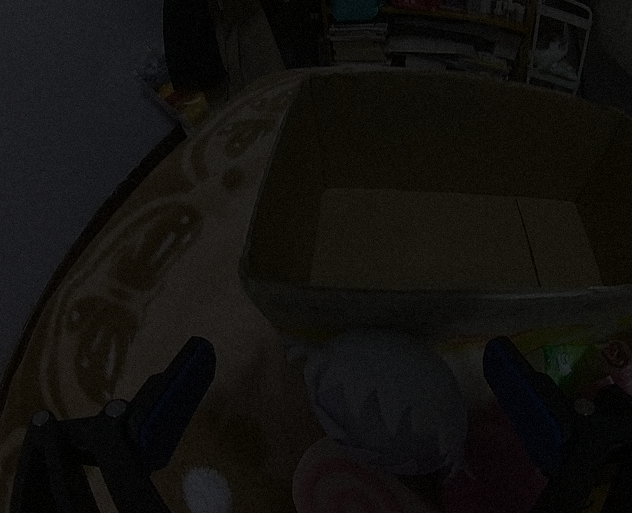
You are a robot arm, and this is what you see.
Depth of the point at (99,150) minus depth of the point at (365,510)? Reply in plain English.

The gap is 75.2 cm.

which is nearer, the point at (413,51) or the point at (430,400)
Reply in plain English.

The closer one is the point at (430,400).

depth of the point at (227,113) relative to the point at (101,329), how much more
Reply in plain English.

Estimated 20.3 cm.

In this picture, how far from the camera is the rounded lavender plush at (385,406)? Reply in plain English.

Around 8.1 cm.

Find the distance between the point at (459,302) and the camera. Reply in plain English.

Roughly 9.0 cm from the viewpoint.

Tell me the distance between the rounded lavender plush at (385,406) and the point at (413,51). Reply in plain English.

Somewhere around 110.6 cm.

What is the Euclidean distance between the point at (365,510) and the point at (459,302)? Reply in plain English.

My estimate is 9.8 cm.

